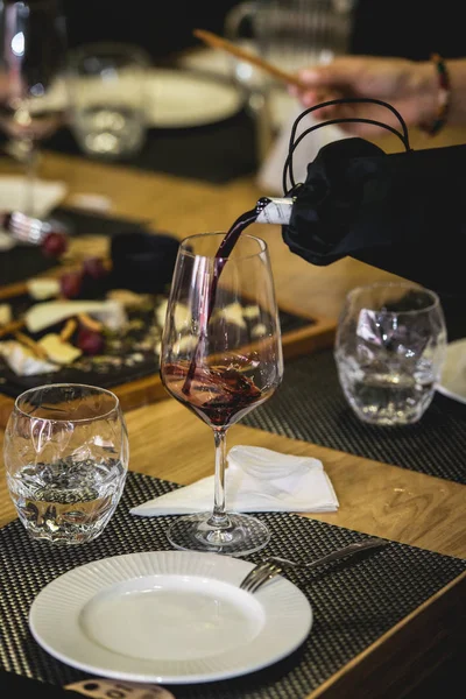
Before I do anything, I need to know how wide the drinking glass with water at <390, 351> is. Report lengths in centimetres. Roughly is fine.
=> 9cm.
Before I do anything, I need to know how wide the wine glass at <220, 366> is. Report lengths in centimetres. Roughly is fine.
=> 8cm.
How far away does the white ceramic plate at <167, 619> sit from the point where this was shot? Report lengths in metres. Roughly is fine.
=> 1.15m.
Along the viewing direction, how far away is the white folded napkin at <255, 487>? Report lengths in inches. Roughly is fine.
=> 53in.
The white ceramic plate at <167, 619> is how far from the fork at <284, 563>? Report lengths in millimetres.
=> 108mm.
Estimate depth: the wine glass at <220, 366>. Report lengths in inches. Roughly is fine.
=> 49in.
